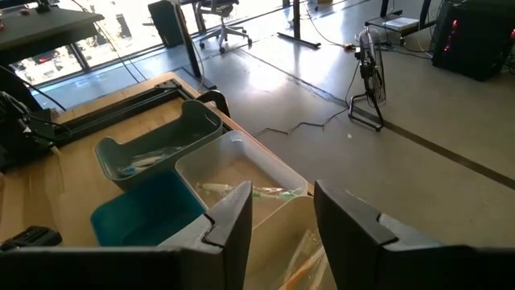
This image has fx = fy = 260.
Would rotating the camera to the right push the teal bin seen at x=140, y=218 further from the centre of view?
yes

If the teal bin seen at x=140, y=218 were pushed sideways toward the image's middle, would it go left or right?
right

